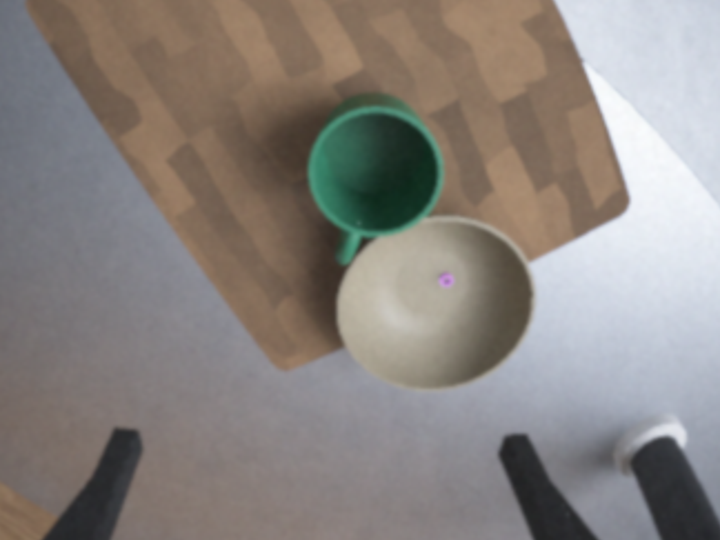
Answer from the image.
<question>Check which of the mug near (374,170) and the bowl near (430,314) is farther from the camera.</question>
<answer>the bowl</answer>
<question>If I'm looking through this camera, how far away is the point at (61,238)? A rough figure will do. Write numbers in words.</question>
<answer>thirty-nine centimetres</answer>
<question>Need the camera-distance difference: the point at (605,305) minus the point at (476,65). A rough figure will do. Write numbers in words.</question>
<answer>nine centimetres</answer>
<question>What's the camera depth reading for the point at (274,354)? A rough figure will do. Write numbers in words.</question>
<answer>forty-four centimetres</answer>
